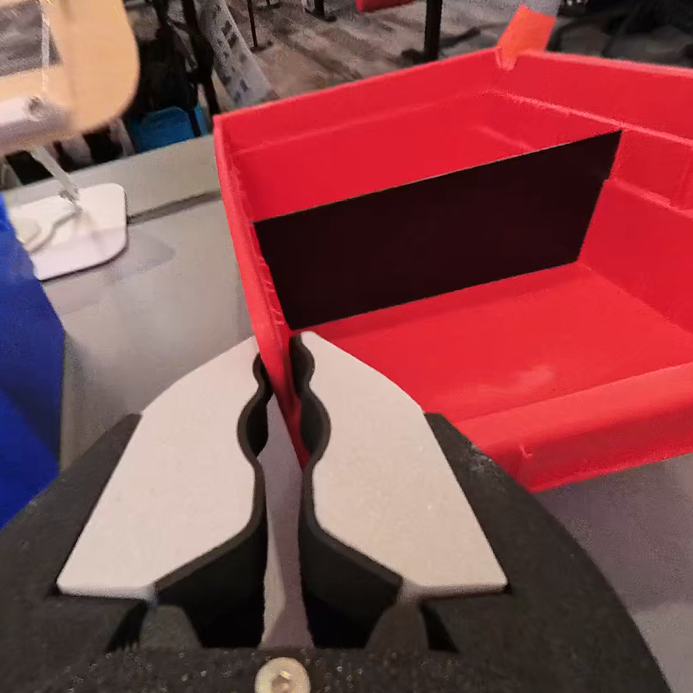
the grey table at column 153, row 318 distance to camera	33.0 cm
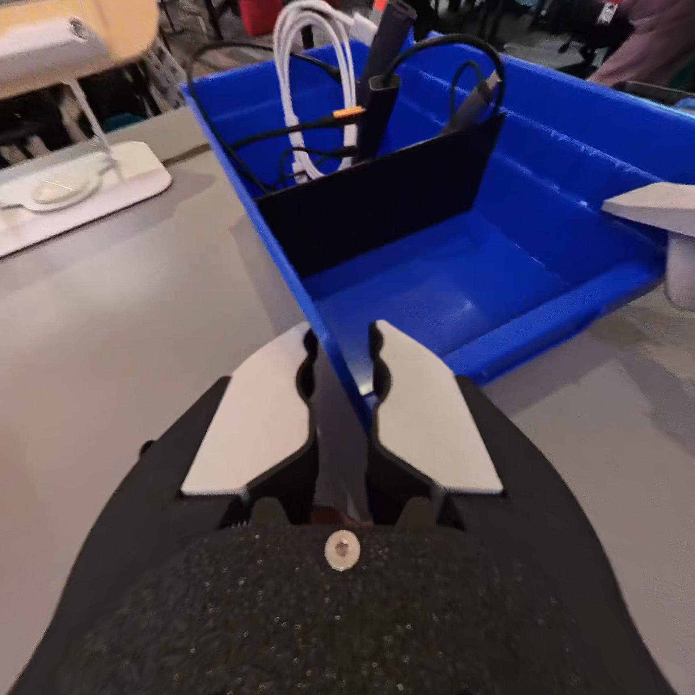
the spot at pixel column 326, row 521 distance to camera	15.2 cm
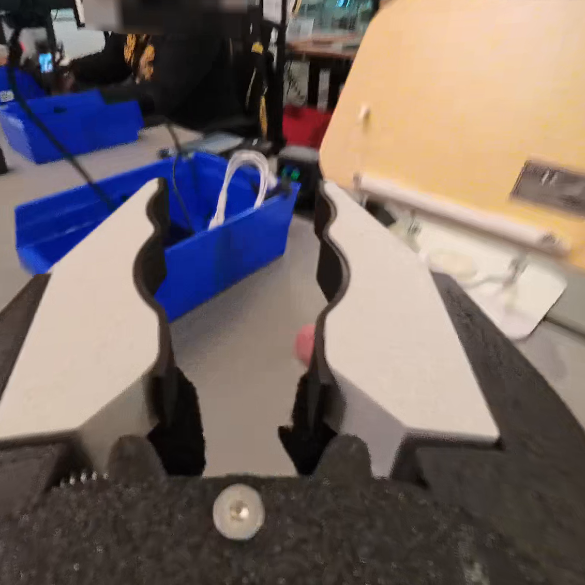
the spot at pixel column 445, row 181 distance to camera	44.5 cm
